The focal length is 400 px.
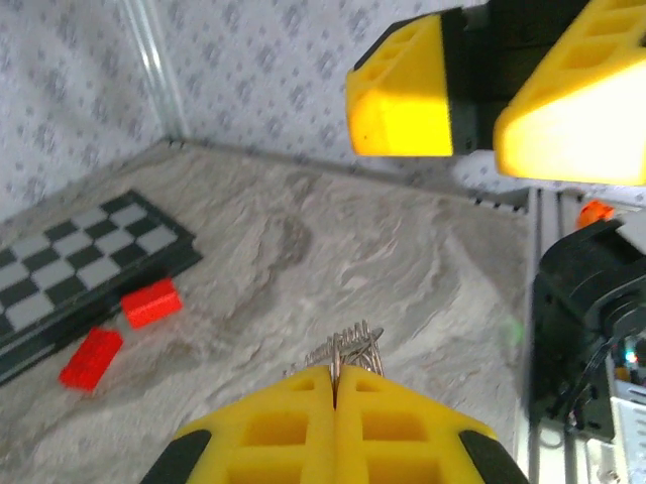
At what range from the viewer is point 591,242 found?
1.129 ft

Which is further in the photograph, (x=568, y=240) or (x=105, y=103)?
(x=105, y=103)

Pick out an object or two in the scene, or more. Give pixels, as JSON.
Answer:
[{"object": "small silver wire keyring", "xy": [353, 346]}]

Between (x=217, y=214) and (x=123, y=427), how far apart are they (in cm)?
33.7

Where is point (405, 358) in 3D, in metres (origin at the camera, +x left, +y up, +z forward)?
(-0.083, -0.125, 0.426)

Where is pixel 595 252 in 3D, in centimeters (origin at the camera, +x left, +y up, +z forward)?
(-23.0, -0.8, 33.7)

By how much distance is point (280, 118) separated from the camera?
30.38 inches

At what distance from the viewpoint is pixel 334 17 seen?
0.62 m

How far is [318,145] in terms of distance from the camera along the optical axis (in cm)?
77.8

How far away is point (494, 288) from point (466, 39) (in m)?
0.39

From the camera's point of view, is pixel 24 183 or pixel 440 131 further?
pixel 24 183

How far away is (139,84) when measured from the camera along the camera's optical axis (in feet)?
2.56

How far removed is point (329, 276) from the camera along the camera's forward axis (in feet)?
1.71

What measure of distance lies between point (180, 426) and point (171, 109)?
68.3cm

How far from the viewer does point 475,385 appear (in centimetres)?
40.0

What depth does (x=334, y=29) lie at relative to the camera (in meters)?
0.63

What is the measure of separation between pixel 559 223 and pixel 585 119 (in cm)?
57.4

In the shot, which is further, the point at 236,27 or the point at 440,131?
the point at 236,27
